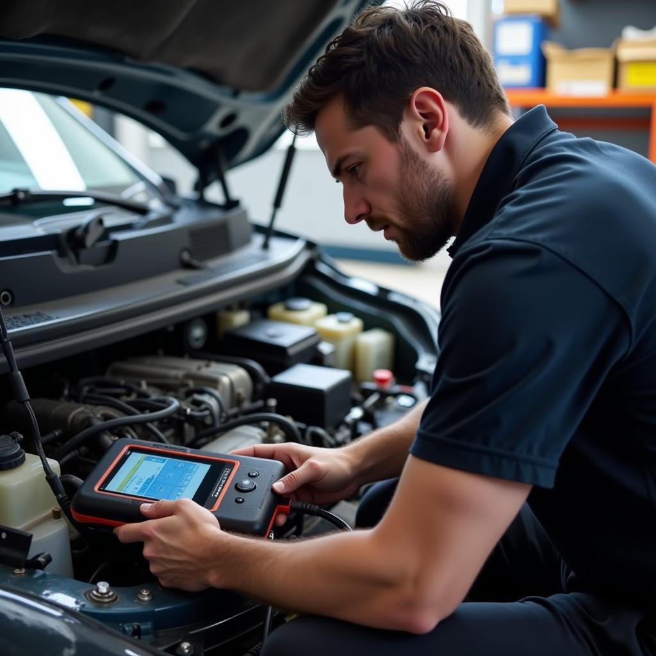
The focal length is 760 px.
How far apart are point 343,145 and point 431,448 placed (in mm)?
506

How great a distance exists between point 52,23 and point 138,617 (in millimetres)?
1084

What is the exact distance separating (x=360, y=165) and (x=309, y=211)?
16.6 ft

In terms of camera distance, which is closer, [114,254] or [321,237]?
[114,254]

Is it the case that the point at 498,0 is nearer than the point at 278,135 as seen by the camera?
No

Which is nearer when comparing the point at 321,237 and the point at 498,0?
the point at 498,0

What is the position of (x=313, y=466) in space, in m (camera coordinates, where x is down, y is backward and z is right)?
(0.23, -1.25, -0.02)

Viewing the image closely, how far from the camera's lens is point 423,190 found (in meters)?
1.12

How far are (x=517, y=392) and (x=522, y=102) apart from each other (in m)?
3.99

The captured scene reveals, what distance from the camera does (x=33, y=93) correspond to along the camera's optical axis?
79.9 inches

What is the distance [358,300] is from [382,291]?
0.08 meters

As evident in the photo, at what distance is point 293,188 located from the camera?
6.17m

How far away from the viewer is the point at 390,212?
1158 mm

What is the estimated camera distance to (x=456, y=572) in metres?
0.86

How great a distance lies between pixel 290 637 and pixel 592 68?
4.10 metres

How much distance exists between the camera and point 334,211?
6039mm

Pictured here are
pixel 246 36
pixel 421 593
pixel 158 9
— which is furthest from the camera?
pixel 246 36

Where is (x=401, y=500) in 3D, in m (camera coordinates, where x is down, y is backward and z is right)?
(0.20, -0.87, 0.09)

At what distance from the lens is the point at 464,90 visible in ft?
3.70

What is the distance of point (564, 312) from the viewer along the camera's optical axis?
33.3 inches

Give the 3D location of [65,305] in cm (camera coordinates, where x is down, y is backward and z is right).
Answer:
(-5, -151, -52)

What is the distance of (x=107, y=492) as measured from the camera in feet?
3.72

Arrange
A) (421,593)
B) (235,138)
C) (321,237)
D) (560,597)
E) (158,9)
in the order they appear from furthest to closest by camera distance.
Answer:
(321,237), (235,138), (158,9), (560,597), (421,593)
